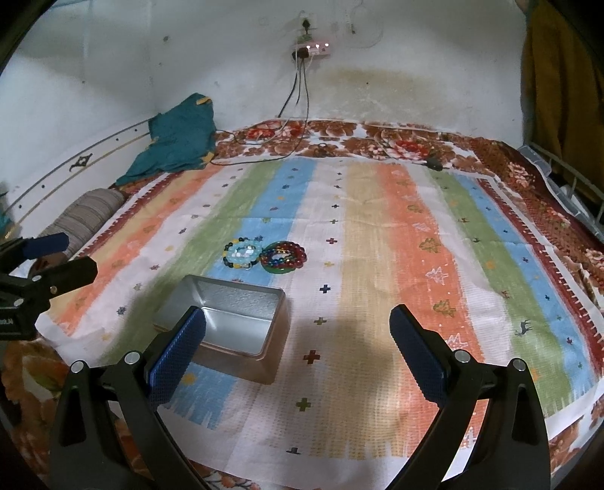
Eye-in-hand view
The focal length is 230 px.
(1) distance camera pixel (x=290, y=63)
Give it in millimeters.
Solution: 830
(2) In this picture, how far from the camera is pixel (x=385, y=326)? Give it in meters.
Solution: 0.278
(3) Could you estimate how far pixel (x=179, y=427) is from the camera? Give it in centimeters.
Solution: 16.6
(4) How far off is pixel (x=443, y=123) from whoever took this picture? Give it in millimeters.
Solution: 843
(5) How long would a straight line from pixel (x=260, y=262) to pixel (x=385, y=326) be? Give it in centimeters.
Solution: 23.0
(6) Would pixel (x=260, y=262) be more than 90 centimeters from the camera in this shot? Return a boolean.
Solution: false
